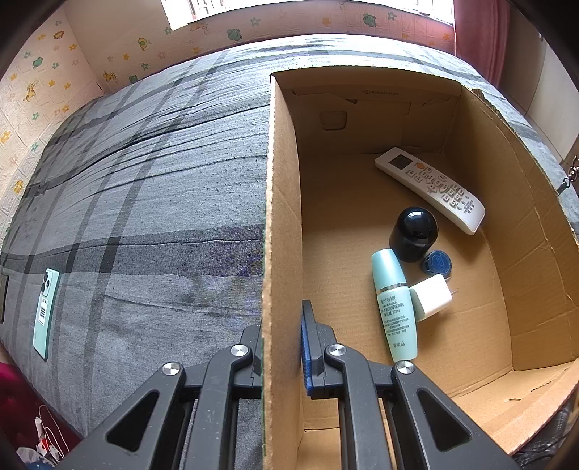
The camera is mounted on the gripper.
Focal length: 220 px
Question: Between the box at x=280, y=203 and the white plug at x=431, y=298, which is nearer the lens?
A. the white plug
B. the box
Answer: B. the box

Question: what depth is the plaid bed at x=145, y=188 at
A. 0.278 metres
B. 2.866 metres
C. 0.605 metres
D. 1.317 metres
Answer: A. 0.278 metres

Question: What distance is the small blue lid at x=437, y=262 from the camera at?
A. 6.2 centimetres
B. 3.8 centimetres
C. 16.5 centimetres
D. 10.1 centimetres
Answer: C. 16.5 centimetres

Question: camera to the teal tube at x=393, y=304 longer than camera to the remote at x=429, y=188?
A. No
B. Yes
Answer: A. No

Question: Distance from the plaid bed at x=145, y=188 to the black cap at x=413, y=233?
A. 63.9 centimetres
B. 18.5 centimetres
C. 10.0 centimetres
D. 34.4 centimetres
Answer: D. 34.4 centimetres

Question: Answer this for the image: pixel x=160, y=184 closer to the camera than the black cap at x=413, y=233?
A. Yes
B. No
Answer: B. No

